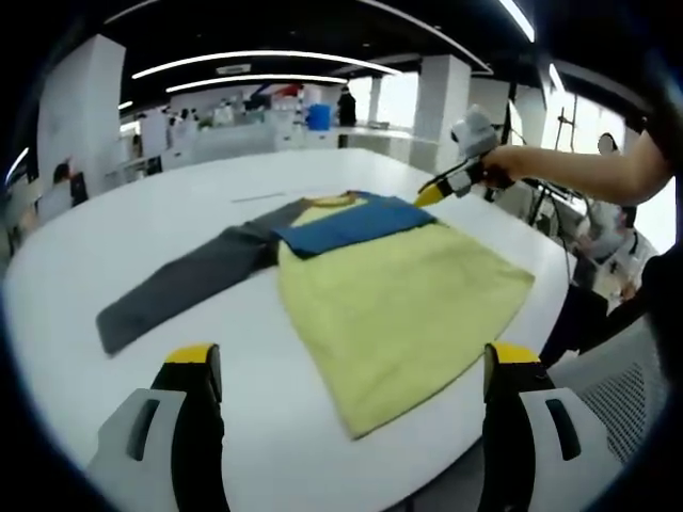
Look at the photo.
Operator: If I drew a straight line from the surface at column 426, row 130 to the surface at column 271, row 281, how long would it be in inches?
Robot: 173.5 inches
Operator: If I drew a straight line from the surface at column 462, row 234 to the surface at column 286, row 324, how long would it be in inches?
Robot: 14.7 inches
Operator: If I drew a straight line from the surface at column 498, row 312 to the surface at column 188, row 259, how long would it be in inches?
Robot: 17.5 inches
